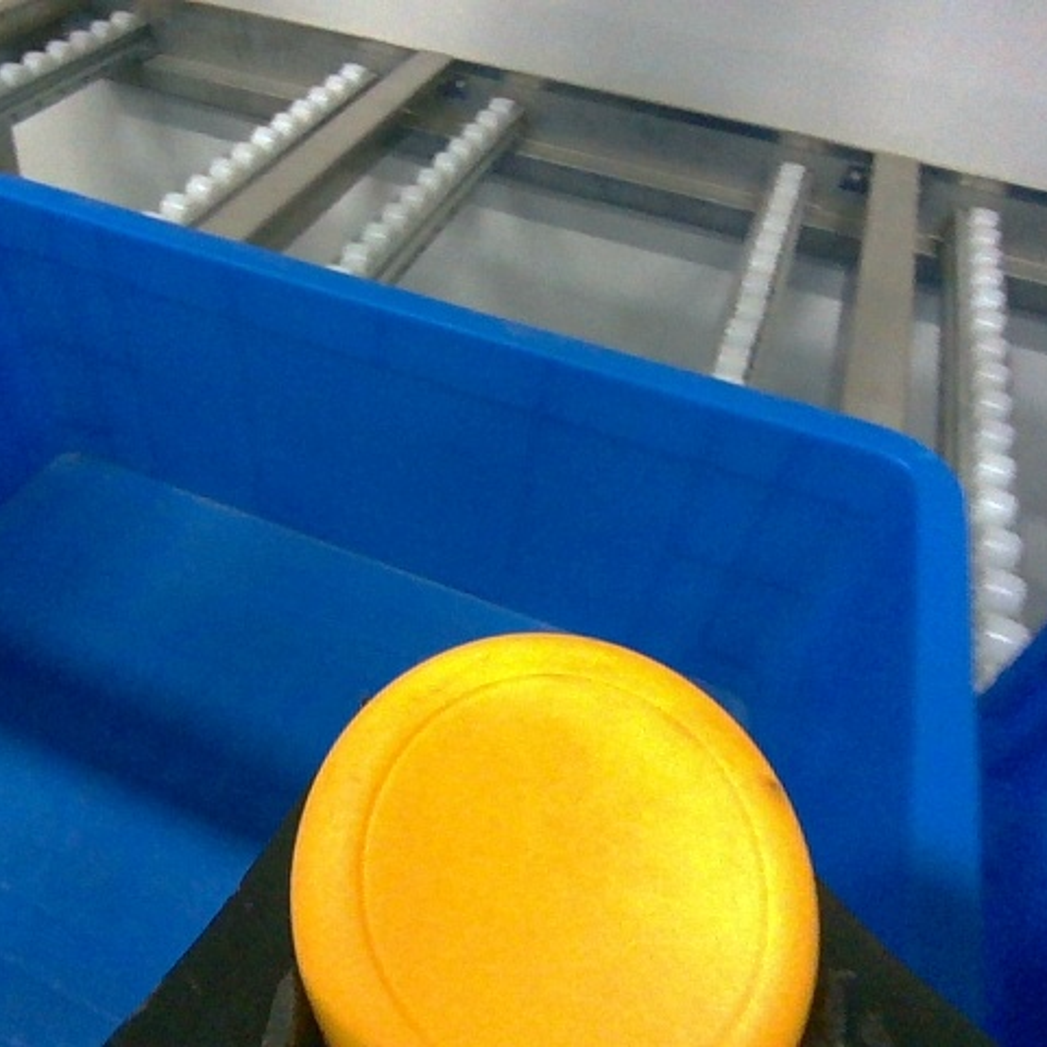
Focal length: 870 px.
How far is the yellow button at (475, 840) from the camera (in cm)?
6.7
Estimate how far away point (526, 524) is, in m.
0.378
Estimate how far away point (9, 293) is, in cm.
41.1
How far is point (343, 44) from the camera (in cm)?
92.2
